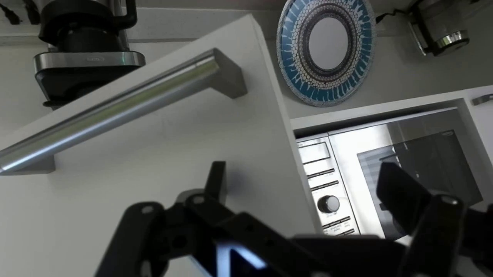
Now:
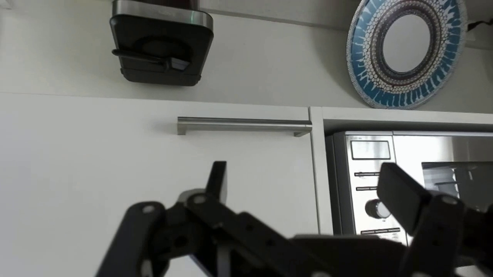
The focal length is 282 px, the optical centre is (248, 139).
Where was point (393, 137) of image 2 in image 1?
[329, 138]
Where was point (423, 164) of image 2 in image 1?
[358, 155]
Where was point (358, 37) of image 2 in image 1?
[286, 44]
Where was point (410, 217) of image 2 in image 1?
on the gripper
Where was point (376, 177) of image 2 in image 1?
[321, 176]
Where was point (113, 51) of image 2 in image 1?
[44, 103]
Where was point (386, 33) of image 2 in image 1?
[309, 37]
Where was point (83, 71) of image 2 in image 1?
[13, 125]
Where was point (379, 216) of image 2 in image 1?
[329, 210]
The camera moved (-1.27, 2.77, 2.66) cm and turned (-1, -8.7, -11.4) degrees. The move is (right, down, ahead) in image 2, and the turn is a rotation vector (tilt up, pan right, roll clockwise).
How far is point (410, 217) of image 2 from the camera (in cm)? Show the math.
Same point in image 1: it moves with the camera, so can't triangulate
Depth ≈ 13.0 cm
